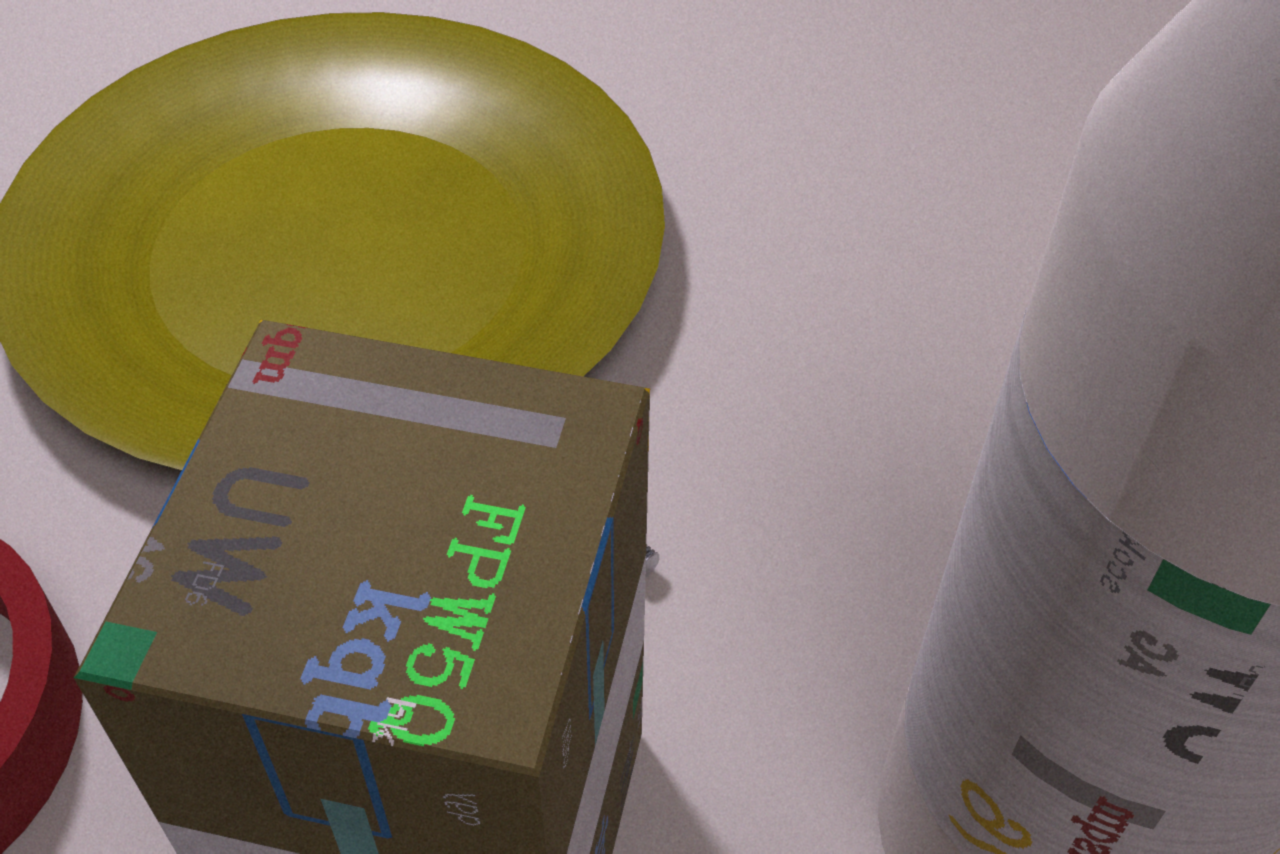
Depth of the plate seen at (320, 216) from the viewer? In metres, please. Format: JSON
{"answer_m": 0.441}

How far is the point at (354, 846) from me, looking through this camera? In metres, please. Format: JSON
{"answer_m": 0.236}

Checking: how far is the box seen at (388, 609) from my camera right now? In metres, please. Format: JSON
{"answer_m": 0.216}

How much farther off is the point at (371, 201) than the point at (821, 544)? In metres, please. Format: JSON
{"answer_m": 0.071}

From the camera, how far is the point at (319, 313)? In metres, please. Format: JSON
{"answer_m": 0.417}

